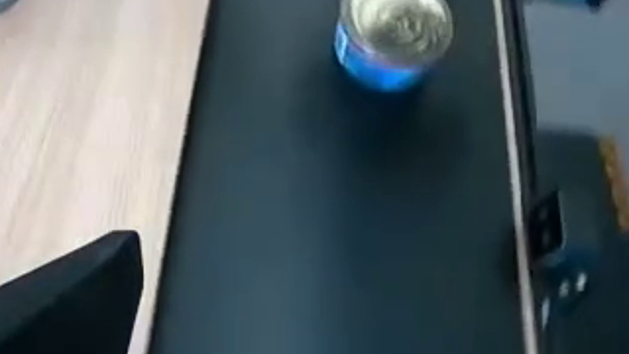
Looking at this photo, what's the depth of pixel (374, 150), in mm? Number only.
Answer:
472
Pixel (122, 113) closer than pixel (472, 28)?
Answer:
Yes.
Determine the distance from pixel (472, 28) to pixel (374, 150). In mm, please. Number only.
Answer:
158
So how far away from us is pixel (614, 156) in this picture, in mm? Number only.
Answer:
1560
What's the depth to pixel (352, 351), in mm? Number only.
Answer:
410
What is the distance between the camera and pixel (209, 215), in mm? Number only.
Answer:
431
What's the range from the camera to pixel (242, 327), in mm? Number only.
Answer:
404
